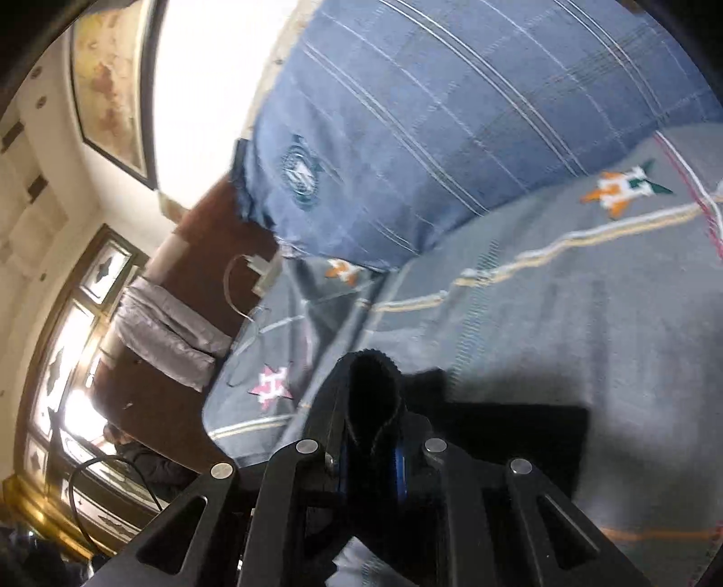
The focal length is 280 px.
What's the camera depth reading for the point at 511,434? It's roughly 14.2 centimetres from the lens.
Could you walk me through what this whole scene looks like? It's a tilted view of a room, with a black gripper at the bottom reaching over a grey patterned cloth that has a dark item of fabric on it. A blue plaid pillow or cushion lies at the top. In the background on the left are a framed picture on a pale wall and bright windows with a grey cloth hanging nearby.
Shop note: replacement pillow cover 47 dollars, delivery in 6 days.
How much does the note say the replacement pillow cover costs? 47 dollars
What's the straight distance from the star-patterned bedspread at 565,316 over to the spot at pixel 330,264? About 49.4 centimetres apart.
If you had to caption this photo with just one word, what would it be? Bedroom
